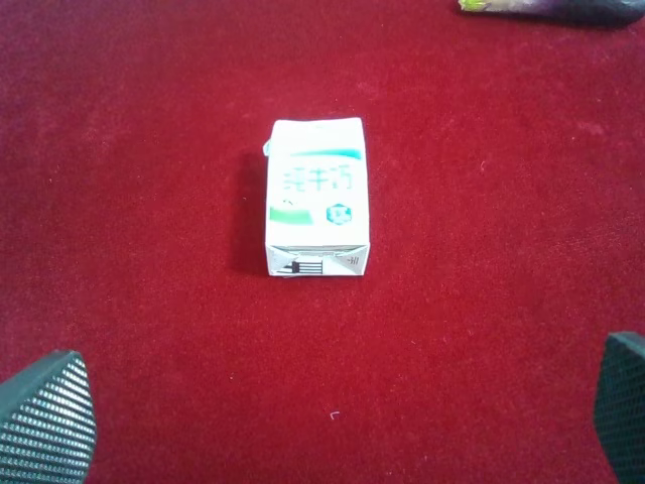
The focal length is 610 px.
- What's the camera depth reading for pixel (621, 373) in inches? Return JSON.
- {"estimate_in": 4.3}
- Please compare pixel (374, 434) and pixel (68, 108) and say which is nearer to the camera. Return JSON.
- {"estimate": "pixel (374, 434)"}
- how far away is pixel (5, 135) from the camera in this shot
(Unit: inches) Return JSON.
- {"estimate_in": 18.7}
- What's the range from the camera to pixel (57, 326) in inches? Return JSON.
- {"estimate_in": 15.4}
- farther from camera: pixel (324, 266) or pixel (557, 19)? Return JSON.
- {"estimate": "pixel (557, 19)"}
